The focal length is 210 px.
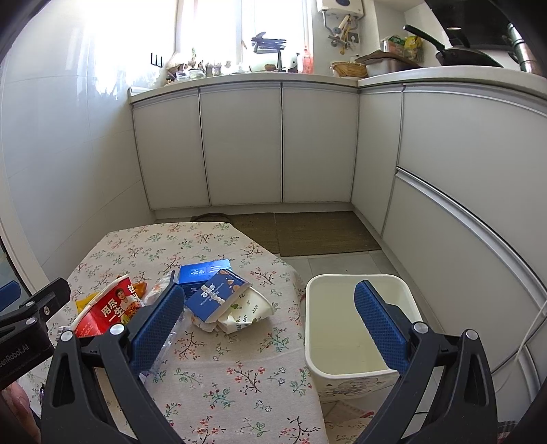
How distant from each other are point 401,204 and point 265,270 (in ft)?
1.854

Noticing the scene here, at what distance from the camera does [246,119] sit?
36.09 inches

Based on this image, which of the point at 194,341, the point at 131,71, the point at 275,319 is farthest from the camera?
the point at 131,71

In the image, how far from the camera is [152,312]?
0.077 meters

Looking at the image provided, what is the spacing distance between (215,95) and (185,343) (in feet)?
3.270

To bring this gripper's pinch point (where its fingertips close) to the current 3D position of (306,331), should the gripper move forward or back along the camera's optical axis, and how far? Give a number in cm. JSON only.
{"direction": "forward", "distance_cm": 17.3}

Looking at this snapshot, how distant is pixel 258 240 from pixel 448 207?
2.625 ft

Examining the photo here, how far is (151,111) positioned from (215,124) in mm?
370

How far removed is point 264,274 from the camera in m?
0.429

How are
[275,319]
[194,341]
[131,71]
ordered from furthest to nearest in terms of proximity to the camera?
[131,71], [275,319], [194,341]

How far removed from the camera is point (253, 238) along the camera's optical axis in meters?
1.006

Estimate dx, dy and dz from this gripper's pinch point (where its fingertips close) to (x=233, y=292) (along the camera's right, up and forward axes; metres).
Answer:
(-0.057, -0.069, 0.189)

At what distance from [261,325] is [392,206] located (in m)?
0.683

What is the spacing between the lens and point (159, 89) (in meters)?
0.785

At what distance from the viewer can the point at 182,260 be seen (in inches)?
18.19

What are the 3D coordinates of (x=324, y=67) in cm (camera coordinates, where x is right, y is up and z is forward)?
(40.6, 116.6, 118.9)

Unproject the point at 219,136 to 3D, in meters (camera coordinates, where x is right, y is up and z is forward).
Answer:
(-0.242, 0.439, 0.951)

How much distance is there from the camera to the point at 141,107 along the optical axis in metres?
0.830

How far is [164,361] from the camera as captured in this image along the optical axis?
0.247 metres

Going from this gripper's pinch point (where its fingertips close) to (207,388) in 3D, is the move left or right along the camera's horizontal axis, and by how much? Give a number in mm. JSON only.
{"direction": "left", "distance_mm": 86}

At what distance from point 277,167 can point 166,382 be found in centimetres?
100.2

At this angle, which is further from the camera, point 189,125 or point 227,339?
point 189,125

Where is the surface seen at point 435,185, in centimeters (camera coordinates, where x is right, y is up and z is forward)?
(48.7, 11.9, 46.6)

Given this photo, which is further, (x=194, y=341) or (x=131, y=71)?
(x=131, y=71)

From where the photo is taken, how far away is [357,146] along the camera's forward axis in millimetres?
989

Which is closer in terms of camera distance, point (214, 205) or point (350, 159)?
point (350, 159)

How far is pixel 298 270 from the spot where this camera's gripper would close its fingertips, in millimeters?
705
